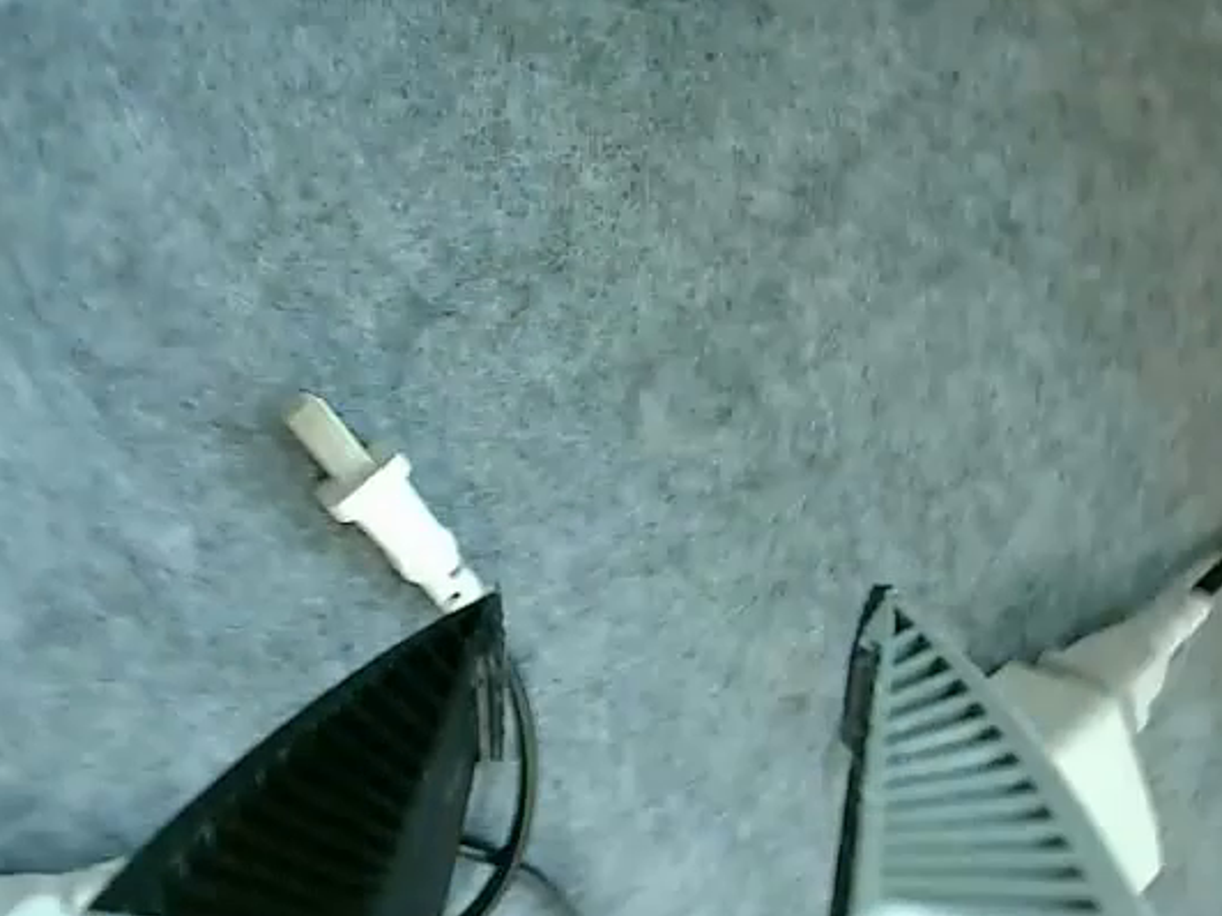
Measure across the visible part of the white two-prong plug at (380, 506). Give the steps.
Physical span ≈ 1.4 cm
Opposite edges: (359, 531), (410, 472)
Span in the image = √((410 - 359)² + (531 - 472)²) = 78 px
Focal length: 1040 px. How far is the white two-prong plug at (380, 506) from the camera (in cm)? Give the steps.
Depth = focal length × physical span / span in the image = 1040 × 1.4 / 78 = 18.7 cm
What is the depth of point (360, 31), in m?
0.173
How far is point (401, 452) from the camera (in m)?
0.185
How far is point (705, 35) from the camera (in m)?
0.190
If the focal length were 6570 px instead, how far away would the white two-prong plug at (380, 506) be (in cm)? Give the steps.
Depth = focal length × physical span / span in the image = 6570 × 1.4 / 78 = 117.9 cm
